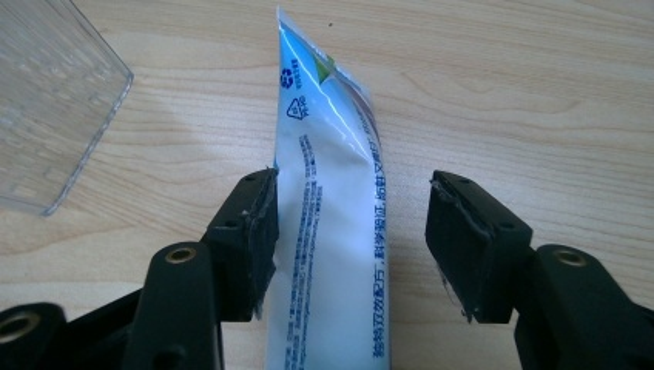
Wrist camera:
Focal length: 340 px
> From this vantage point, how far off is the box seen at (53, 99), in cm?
13 centimeters
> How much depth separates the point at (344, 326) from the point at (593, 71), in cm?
6 centimeters
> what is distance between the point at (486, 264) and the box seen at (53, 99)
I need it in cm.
16 centimeters
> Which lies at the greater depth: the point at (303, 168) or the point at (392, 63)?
the point at (392, 63)
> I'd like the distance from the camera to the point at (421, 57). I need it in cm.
16 centimeters
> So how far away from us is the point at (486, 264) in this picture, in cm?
7 centimeters
